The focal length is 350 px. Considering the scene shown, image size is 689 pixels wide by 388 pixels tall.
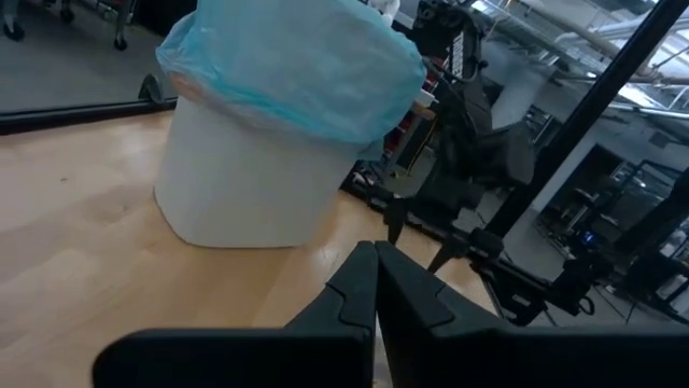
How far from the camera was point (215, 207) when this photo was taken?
36.7 centimetres

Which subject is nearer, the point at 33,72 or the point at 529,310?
the point at 529,310

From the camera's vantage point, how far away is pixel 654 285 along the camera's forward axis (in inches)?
164.87

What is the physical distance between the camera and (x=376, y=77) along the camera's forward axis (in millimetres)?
341

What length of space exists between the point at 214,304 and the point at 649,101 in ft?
19.900

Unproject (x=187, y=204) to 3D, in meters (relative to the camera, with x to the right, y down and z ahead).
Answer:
(-0.170, 0.008, 0.371)

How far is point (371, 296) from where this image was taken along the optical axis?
0.229 feet

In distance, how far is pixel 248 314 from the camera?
336 mm

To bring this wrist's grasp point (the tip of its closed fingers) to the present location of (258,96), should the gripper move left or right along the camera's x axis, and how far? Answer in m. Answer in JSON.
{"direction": "left", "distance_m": 0.089}

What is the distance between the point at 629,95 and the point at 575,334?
6114mm

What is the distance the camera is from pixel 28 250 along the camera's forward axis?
0.920 ft

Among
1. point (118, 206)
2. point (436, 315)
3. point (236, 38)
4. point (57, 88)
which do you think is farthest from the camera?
point (57, 88)

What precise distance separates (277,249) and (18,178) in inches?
10.82

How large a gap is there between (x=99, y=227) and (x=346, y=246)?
0.327 meters

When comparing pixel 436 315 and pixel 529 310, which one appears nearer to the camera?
pixel 436 315

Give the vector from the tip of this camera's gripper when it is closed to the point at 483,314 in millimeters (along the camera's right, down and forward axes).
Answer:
(15, 2, -47)

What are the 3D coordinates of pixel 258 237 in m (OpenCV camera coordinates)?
(-0.106, 0.049, 0.421)

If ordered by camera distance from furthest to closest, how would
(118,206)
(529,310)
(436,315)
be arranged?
(529,310), (118,206), (436,315)

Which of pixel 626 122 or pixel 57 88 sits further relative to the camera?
pixel 626 122

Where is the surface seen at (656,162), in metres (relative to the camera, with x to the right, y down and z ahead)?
(4.144, -0.465, 4.617)

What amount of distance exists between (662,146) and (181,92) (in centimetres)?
612.9

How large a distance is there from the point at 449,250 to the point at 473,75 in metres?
0.266

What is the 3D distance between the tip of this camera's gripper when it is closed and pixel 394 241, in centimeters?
35.5

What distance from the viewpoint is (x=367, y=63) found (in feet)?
1.065

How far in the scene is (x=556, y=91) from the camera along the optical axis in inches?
197.08

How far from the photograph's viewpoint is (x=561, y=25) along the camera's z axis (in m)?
4.114

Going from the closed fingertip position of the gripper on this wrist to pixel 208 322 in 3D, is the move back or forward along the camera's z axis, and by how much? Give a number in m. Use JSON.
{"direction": "forward", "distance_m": 0.196}
